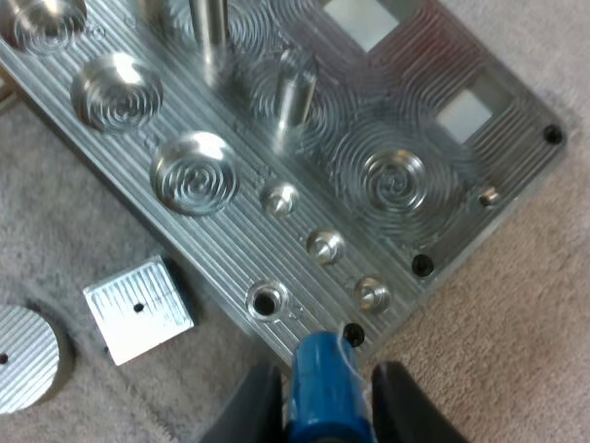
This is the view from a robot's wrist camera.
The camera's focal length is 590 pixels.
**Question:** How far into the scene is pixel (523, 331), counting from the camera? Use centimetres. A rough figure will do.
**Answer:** Roughly 33 centimetres.

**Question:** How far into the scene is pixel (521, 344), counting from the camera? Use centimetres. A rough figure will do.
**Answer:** Roughly 33 centimetres.

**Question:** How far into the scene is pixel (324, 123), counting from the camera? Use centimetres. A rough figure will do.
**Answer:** Roughly 28 centimetres.

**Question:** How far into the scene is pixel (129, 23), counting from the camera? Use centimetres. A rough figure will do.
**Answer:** Roughly 28 centimetres.

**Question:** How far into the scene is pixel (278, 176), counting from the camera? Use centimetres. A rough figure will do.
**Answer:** Roughly 27 centimetres.

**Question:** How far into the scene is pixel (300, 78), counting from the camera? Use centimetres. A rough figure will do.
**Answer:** Roughly 24 centimetres.

